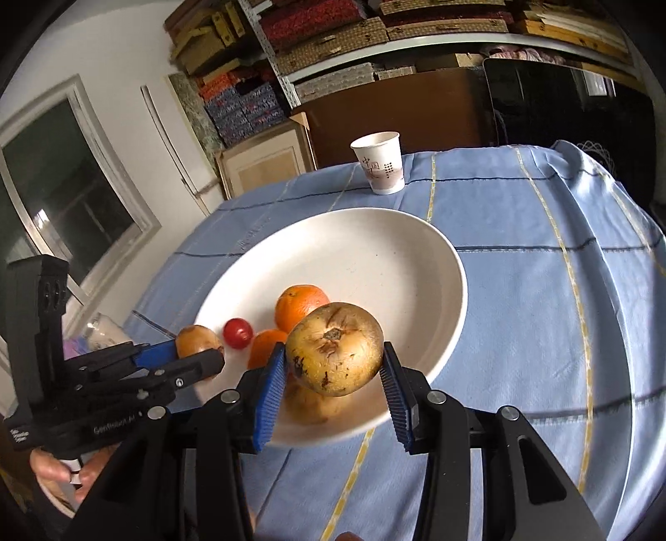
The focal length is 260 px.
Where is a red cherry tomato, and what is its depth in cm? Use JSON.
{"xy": [237, 333], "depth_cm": 21.8}
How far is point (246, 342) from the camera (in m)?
0.223
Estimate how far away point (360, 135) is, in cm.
104.8
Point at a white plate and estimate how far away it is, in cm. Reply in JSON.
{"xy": [385, 261], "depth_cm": 25.2}
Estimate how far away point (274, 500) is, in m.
0.130
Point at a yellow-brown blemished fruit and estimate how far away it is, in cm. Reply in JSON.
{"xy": [336, 344], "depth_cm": 10.2}
